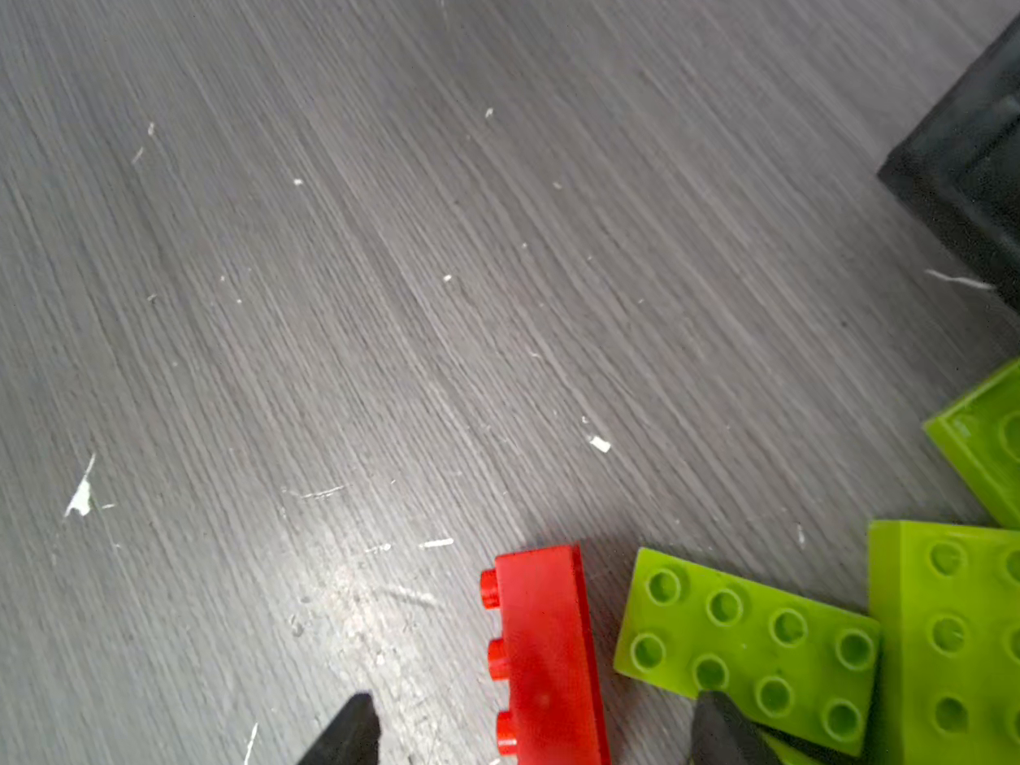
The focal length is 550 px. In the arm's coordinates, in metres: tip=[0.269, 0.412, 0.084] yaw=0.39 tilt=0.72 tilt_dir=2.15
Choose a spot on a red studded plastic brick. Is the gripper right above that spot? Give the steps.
Red studded plastic brick: at (550, 729)
Where the gripper would land: (560, 673)
Error right in the image: about -0.003 m
Error up in the image: about -0.012 m
Image right, in the arm's axes = (cos(yaw), sin(yaw)) = (cos(0.39), sin(0.39)) = (0.925, 0.380)
Image up, in the arm's axes = (-sin(yaw), cos(yaw)) = (-0.380, 0.925)
Move = error right * image right + error up * image up = -0.003 * (0.925, 0.380) + (-0.012) * (-0.380, 0.925) = (0.002, -0.012) m
Goal = tip + move = (0.269, 0.412) + (0.002, -0.012) = (0.271, 0.400) m
Distance to move = sqrt(0.002^2 + (-0.012)^2) = 0.012 m
Lined up (within 0.02 m)? 0.012 < 0.02, so yes
